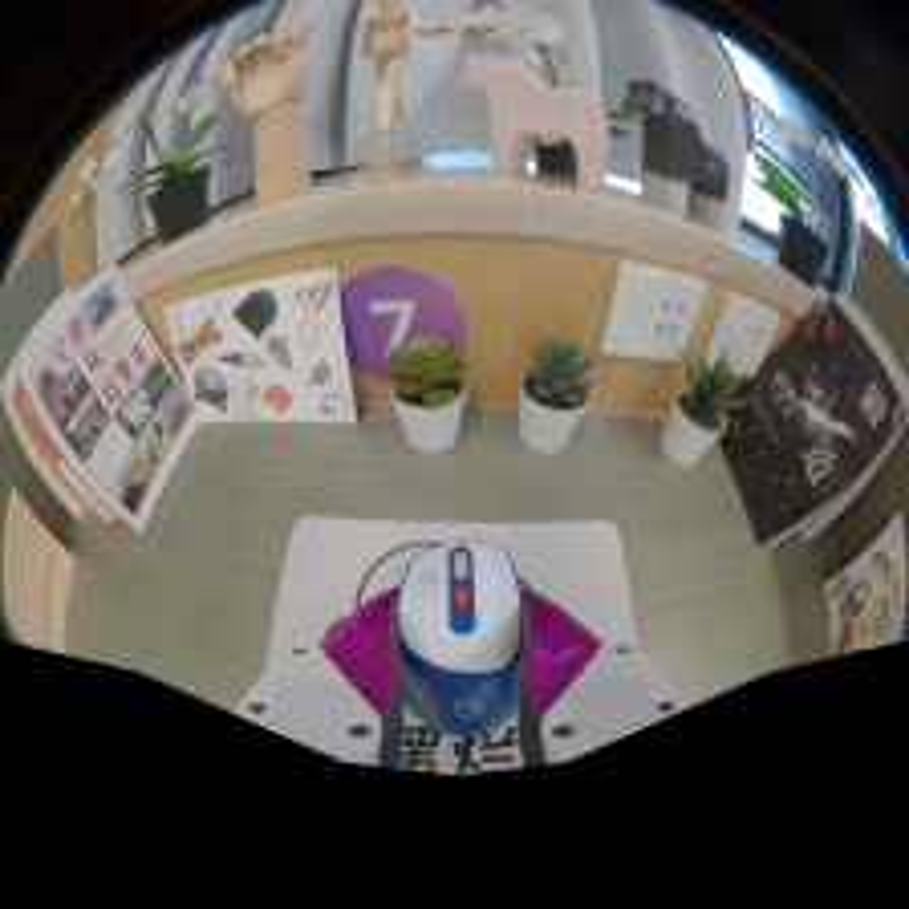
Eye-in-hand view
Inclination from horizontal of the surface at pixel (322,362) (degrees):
80
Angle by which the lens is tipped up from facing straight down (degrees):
39
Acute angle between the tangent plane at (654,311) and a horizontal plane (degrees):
88
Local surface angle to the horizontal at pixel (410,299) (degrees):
87
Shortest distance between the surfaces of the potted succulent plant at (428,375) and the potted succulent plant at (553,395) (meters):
0.045
